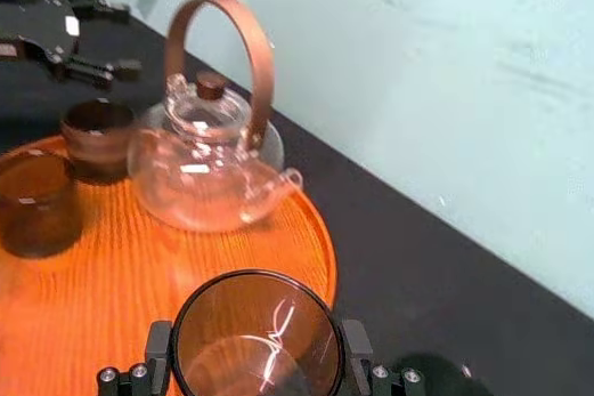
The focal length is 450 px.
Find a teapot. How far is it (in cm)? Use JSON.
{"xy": [206, 148], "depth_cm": 36.6}
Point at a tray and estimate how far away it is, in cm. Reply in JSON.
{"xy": [14, 331], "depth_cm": 30.4}
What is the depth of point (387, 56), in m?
0.47
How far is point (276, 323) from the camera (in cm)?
20.4
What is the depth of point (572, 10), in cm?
33.7
